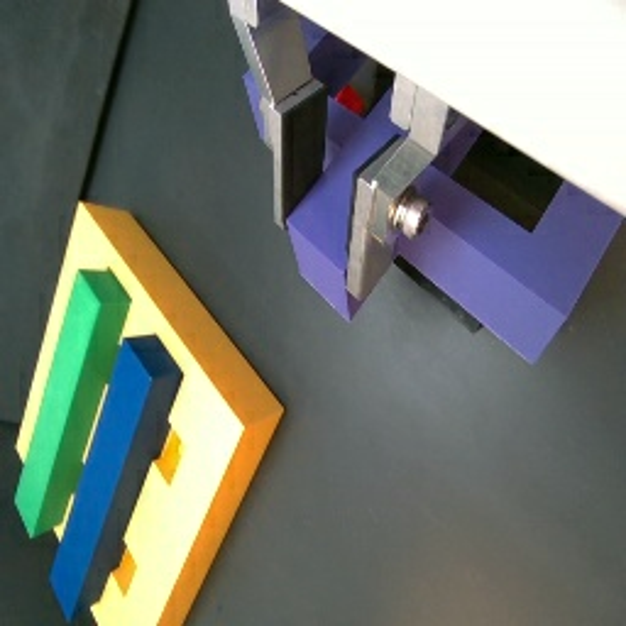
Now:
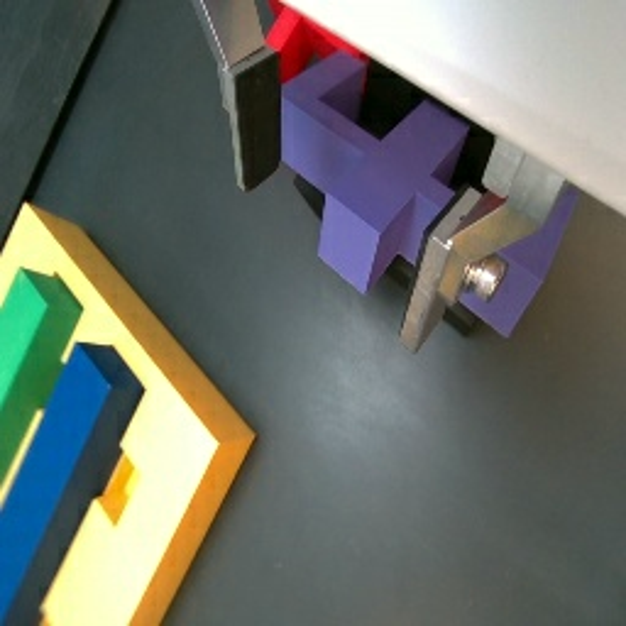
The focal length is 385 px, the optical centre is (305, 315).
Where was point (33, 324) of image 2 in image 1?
[91, 320]
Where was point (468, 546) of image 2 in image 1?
[477, 526]
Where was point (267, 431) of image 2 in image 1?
[295, 405]
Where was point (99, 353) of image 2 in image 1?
[143, 347]
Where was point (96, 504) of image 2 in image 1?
[154, 466]
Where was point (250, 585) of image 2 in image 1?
[284, 535]
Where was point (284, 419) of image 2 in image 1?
[309, 395]
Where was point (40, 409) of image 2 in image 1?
[106, 384]
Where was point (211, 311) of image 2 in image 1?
[242, 292]
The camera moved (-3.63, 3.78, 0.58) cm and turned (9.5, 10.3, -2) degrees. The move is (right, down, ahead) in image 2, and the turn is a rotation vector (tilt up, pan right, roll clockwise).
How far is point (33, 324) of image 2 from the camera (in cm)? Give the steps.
Match in image 1: (91, 320)
Lens distortion: small
Without the rotation = (91, 320) rotated by (-9.5, -10.3, 2) degrees = (-17, 380)
Shift in y = 380 − 324 = 56 px
Pixels from centre = 380 − 315 = 65 px
Depth = (focal length × move down − pixels from centre × move ahead) / shift = (385 × 3.78 − 65 × 0.58) / 56 = (1455.3 − 37.7) / 56 = 1417.6 / 56 = 25.3 cm
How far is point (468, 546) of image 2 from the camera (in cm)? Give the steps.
Match in image 1: (477, 526)
Lens distortion: small, but non-square pixels can throw off triangulation
Depth ≈ 22.8 cm
